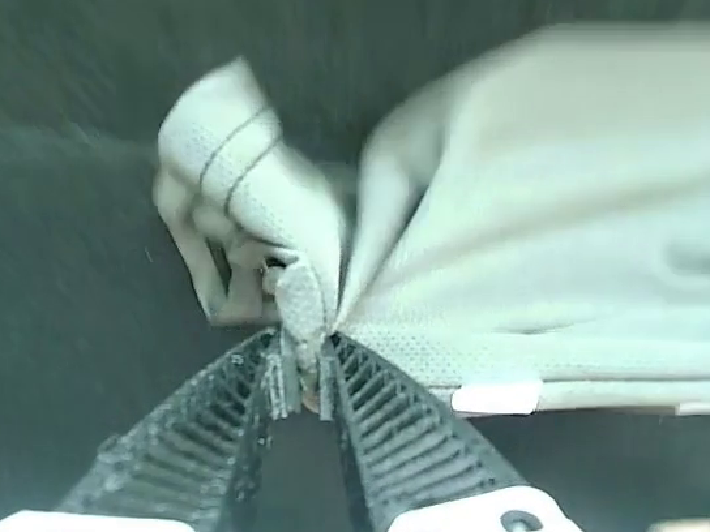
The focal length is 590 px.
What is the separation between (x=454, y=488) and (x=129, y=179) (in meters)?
0.195

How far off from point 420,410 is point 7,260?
211 millimetres

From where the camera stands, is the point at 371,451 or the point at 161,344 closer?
the point at 371,451

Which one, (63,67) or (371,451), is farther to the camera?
(63,67)

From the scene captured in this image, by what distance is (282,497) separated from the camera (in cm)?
27.9

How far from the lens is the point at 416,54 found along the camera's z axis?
0.733 ft

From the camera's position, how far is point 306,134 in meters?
0.233

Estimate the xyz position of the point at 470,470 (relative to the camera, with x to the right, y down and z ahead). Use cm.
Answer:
(1.7, 3.1, 9.0)

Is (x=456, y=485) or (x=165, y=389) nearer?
(x=456, y=485)

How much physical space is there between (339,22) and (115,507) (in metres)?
0.189

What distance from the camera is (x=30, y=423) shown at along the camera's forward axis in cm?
26.7

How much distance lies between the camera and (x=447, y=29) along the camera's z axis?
22.1 cm

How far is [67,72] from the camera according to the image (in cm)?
22.6

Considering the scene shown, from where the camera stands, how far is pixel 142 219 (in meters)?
0.242

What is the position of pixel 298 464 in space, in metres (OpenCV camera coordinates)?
(-0.026, 0.092, 0.275)

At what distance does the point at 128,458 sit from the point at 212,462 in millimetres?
12

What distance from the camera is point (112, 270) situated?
0.813ft
